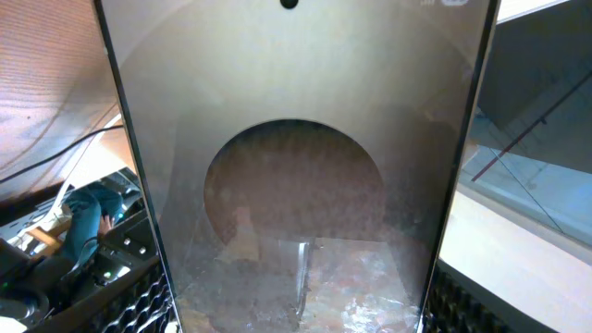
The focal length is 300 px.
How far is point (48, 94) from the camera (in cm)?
33.9
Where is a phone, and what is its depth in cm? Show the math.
Location: (296, 166)
Edges: (136, 166), (458, 166)
Apparent size = 458 - 136 = 322 px
Actual size ≈ 8.2 cm
Distance = focal length × actual size / apparent size = 300 × 8.2 / 322 = 7.6 cm
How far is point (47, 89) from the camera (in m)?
0.332
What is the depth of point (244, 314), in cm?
9.5
